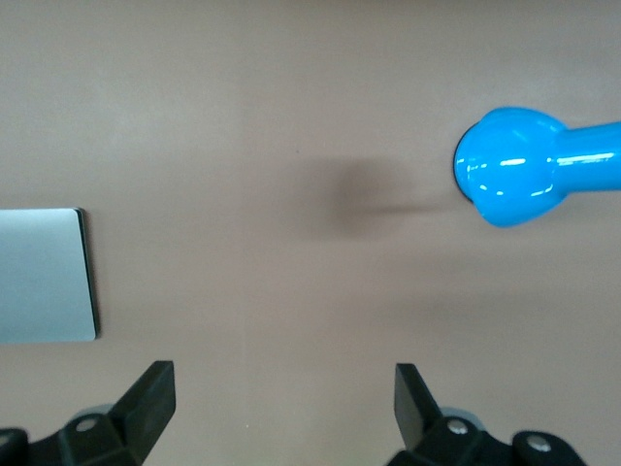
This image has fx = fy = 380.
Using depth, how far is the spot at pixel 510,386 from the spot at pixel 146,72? 30.7 inches
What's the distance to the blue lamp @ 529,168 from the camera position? 12.7 inches
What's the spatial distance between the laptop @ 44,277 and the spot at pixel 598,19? 36.4 inches
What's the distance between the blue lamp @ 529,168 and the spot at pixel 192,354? 21.5 inches
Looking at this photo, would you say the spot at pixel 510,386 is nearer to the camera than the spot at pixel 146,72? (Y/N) N
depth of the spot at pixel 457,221 23.5 inches
